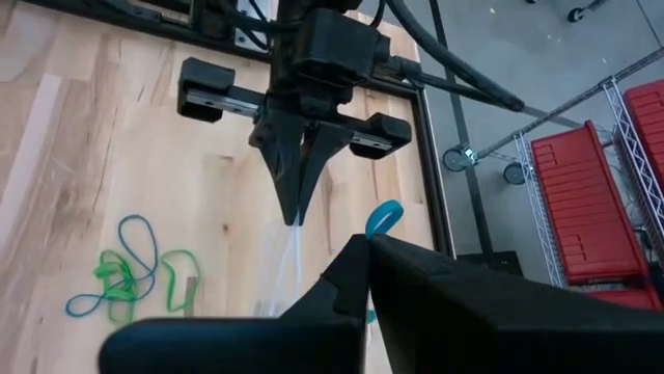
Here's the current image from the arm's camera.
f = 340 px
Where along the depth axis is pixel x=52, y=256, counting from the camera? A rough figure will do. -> 33 centimeters
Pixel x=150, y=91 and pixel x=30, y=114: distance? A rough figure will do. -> 13 centimeters
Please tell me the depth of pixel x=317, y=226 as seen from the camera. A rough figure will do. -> 46 centimeters
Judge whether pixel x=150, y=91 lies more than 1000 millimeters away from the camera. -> No
